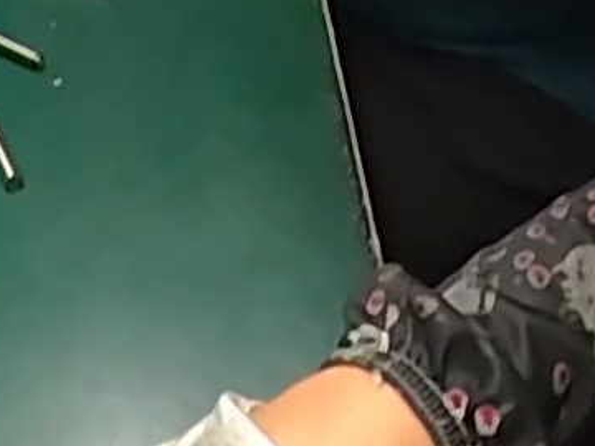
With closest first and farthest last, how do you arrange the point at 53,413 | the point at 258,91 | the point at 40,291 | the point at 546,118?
the point at 53,413 → the point at 40,291 → the point at 258,91 → the point at 546,118

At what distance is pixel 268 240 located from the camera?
42.5 centimetres

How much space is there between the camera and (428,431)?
26.1cm

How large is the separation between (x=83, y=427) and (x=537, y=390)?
16.2 cm

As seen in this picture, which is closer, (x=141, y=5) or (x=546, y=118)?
(x=141, y=5)

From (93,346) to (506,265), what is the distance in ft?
0.526

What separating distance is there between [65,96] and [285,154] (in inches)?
4.25

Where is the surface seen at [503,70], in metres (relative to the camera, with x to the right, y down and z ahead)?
(0.134, -0.100, 0.685)

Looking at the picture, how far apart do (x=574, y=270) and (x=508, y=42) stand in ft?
1.373

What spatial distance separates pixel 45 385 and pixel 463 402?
0.552 feet

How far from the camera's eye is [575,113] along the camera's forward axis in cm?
69.8

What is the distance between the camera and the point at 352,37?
69.5 centimetres

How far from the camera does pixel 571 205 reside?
1.009 ft

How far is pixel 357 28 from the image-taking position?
27.26 inches

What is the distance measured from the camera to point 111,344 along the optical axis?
1.254 ft

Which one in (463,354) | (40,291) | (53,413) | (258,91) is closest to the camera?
(463,354)

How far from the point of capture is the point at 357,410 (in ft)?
0.878

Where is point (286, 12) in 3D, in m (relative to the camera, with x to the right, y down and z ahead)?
(-0.006, -0.108, 0.538)

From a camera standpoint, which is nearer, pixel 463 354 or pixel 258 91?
pixel 463 354

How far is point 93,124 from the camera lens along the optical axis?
477 millimetres

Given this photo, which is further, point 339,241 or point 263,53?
point 263,53

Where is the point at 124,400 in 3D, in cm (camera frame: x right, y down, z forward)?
(-6.0, 6.2, 36.4)
